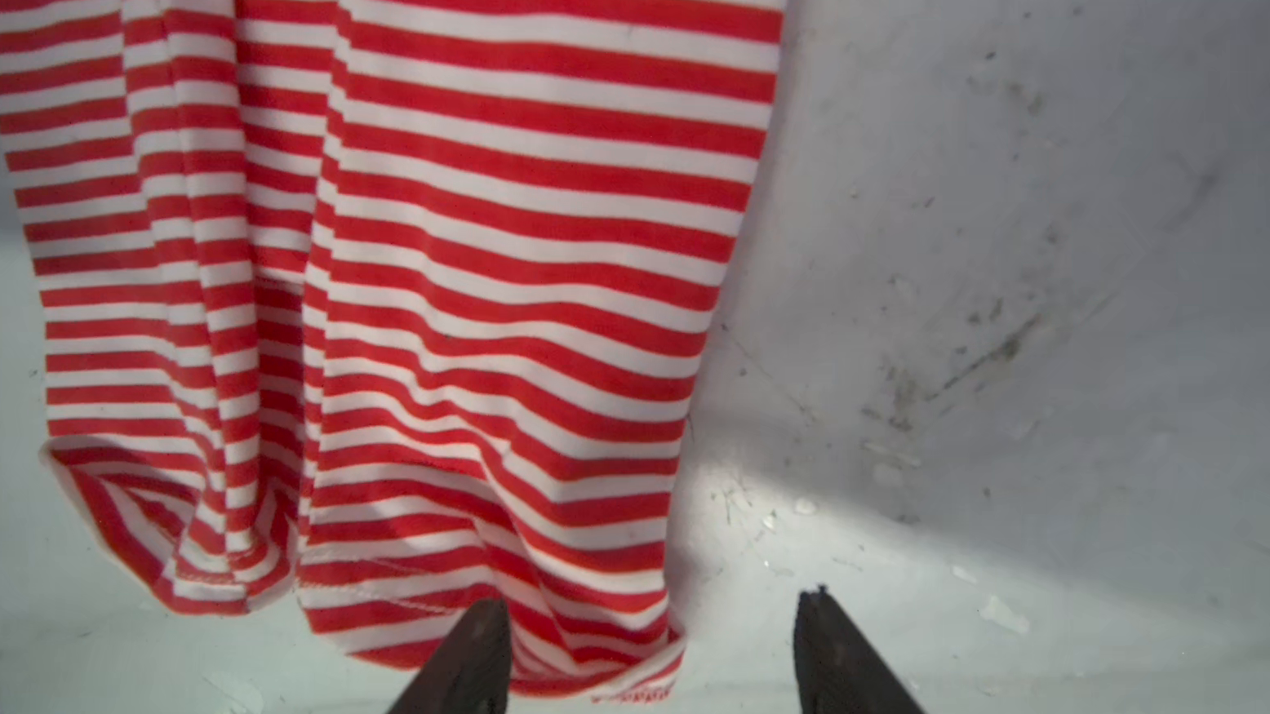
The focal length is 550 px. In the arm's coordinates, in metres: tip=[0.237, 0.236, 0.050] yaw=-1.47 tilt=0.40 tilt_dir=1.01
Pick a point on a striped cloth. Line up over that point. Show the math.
Striped cloth: at (386, 82)
Going straight down, the gripper lands at: (697, 513)
Offset right in the image ≈ -0.060 m
Offset up in the image ≈ 0.088 m
Image right, in the arm's axes = (cos(yaw), sin(yaw)) = (cos(-1.47), sin(-1.47)) = (0.101, -0.995)
Image up, in the arm's axes = (-sin(yaw), cos(yaw)) = (0.995, 0.101)
Move = offset right * image right + offset up * image up = -0.060 * (0.101, -0.995) + 0.088 * (0.995, 0.101) = (0.082, 0.069) m
Target = tip + move = (0.237, 0.236) + (0.082, 0.069) = (0.319, 0.305) m
Distance to move = sqrt(0.082^2 + 0.069^2) = 0.107 m
Already lined up (within 0.02 m)? 0.107 >= 0.02, so no
